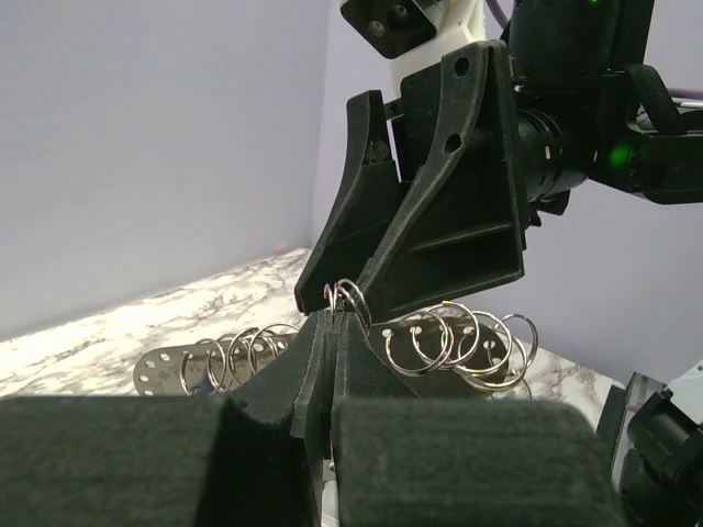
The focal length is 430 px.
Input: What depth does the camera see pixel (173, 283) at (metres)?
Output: about 0.817 metres
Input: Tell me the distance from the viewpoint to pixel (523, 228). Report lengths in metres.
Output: about 0.192 metres
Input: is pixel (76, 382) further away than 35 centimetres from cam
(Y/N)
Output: Y
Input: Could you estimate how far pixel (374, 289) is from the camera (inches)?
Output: about 6.6 inches
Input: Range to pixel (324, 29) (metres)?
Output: about 0.890 metres
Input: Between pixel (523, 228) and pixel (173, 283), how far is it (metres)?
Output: about 0.755 metres
